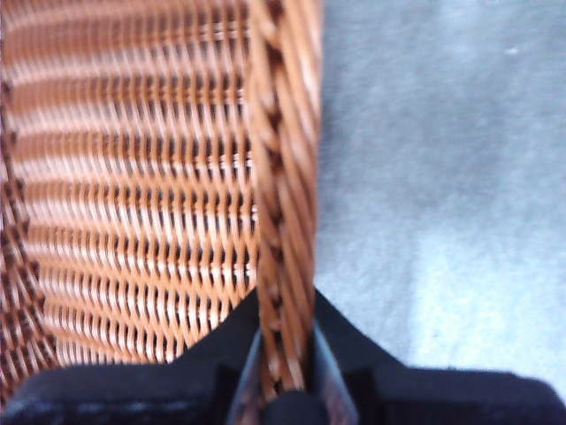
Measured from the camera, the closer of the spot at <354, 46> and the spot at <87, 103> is the spot at <354, 46>.
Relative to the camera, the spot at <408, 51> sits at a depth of 13.0 centimetres.
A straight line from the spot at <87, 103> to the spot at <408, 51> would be 12.8 centimetres long.
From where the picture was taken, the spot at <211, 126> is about 15.1 centimetres away.
